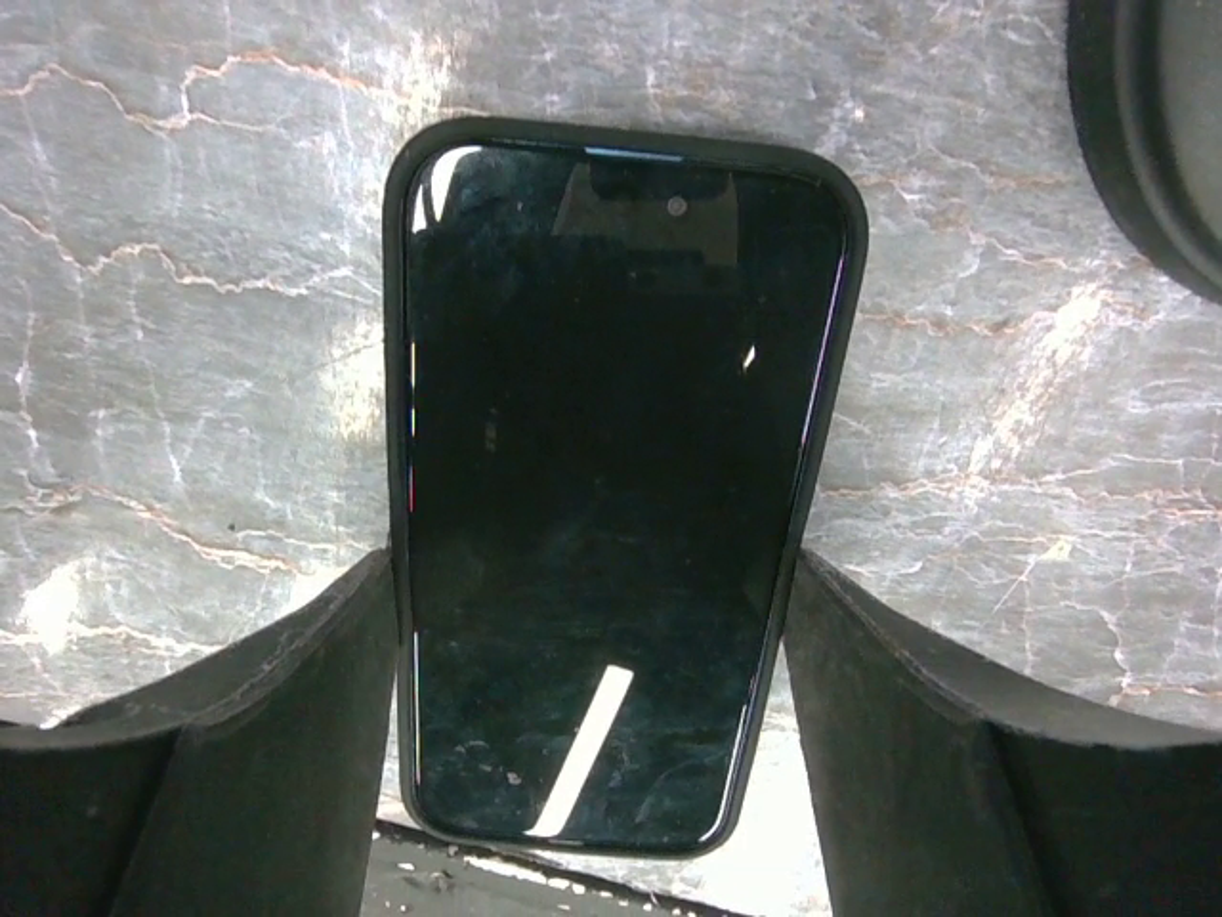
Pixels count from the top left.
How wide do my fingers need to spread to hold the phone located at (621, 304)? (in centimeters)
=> approx. 7.8 cm
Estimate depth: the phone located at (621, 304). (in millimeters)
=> approx. 124 mm
